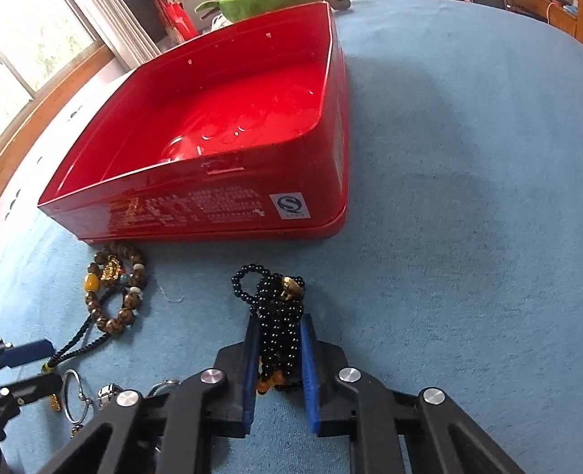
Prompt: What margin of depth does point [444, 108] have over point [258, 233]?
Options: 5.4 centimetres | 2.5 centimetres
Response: 2.5 centimetres

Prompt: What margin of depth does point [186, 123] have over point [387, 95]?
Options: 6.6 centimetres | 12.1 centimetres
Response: 6.6 centimetres

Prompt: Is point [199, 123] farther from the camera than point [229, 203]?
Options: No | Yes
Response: Yes

